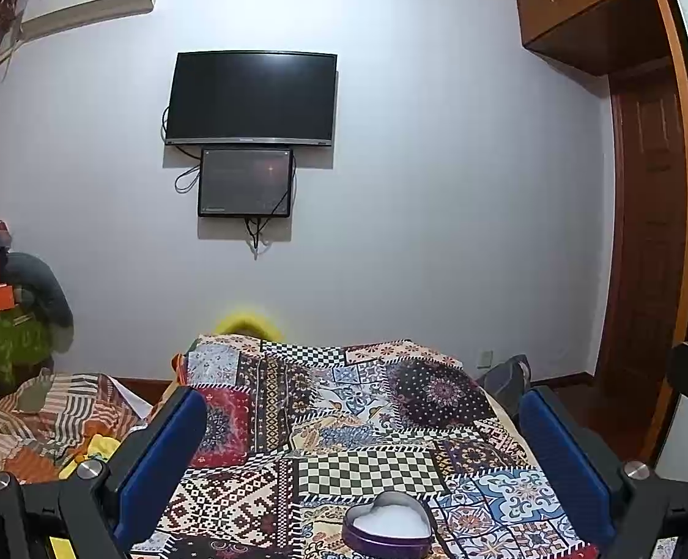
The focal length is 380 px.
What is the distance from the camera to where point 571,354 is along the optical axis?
2.014 m

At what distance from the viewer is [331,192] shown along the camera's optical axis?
162.8 cm

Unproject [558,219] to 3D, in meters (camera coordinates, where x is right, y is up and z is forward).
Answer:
(1.196, 0.343, 1.847)

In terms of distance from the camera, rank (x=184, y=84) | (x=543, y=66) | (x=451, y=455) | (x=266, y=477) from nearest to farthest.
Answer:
1. (x=266, y=477)
2. (x=451, y=455)
3. (x=184, y=84)
4. (x=543, y=66)

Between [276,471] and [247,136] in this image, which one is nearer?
[276,471]

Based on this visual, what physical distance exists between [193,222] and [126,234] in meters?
0.332

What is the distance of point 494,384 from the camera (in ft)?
5.406

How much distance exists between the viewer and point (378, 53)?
1565 millimetres

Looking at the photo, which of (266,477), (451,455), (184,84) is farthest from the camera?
(184,84)

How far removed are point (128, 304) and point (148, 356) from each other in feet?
0.868

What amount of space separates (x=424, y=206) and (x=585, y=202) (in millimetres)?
1071

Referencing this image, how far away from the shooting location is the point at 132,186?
57.74 inches

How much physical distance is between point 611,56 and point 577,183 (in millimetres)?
830

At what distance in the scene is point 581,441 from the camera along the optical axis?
7.6 centimetres

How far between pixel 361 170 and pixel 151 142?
3.192 feet

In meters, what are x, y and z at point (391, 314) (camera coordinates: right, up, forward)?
(0.225, -0.166, 1.761)

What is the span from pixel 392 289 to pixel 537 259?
0.851 meters

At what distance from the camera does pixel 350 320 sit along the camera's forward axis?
1.730 m

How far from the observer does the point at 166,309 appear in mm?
1571

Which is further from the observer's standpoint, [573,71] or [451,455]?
[573,71]

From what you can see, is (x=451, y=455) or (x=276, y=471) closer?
(x=276, y=471)

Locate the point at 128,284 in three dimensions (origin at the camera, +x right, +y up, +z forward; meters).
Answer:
(-0.987, -0.019, 1.520)

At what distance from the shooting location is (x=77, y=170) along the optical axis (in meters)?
1.397
